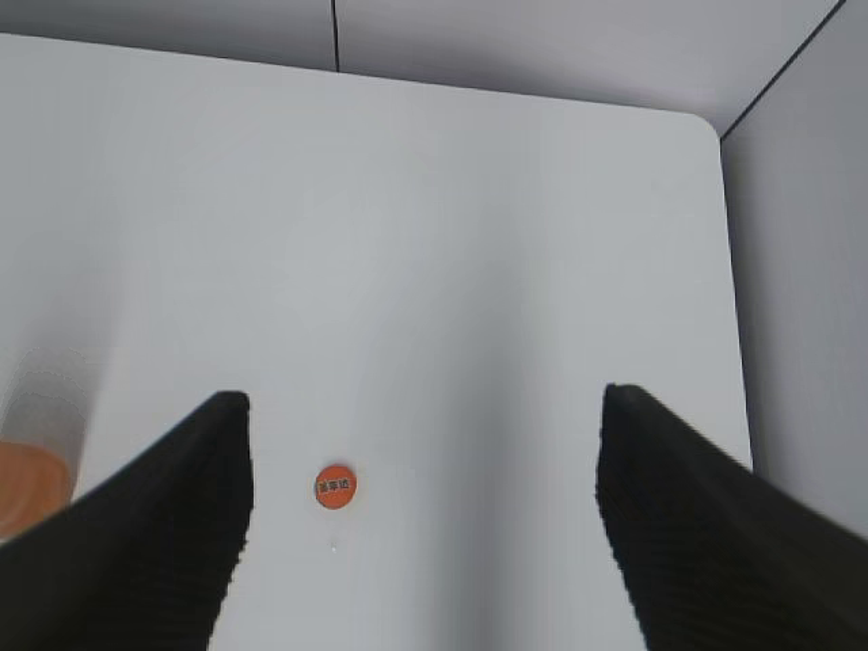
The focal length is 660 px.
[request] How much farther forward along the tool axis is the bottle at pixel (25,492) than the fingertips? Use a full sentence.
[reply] The bottle at pixel (25,492) lies ahead of the gripper tips, along the gripper axis, by 24.8 centimetres.
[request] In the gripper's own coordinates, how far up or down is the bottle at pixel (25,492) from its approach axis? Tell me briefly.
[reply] It's 21.7 centimetres down in the gripper's frame.
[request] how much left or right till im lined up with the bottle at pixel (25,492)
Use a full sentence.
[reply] Relative to the jaws, the side-to-side position of the bottle at pixel (25,492) is 25.6 centimetres left.
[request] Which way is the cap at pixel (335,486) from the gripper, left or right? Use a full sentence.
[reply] To bring the tool in line with the cap at pixel (335,486), nudge it left.
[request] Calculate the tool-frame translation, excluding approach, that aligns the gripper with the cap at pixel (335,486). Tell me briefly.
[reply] Shift 6.5 centimetres left and 25.1 centimetres down.
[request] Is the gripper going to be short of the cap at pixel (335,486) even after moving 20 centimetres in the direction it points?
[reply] Yes.
